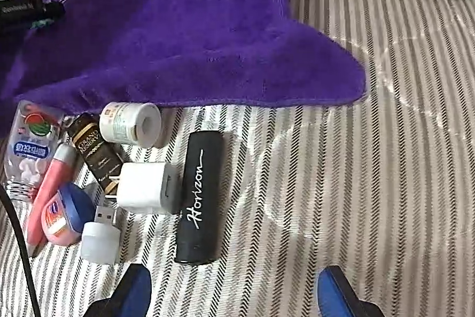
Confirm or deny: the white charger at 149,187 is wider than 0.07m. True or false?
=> False.
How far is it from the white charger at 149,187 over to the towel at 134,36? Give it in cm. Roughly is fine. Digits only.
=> 16
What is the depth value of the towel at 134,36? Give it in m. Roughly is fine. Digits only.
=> 0.25
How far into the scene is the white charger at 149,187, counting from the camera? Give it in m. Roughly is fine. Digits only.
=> 0.18
